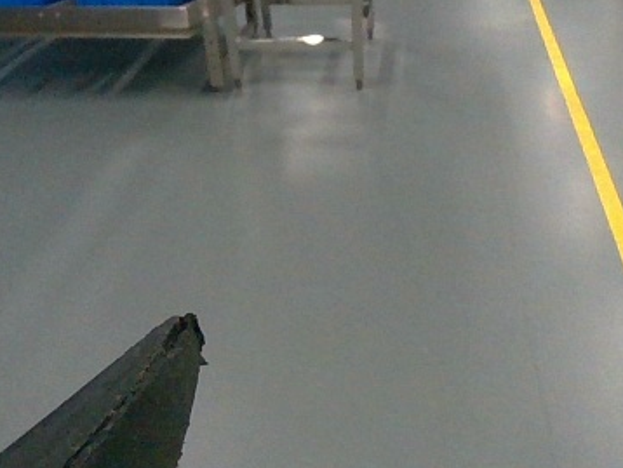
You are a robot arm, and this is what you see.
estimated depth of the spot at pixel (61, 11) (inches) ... 96.4
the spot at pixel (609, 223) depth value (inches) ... 71.1
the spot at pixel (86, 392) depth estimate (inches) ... 3.5
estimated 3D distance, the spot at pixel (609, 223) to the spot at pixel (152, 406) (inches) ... 74.9
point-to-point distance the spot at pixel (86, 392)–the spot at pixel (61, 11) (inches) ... 102.9
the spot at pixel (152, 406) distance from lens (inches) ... 3.5
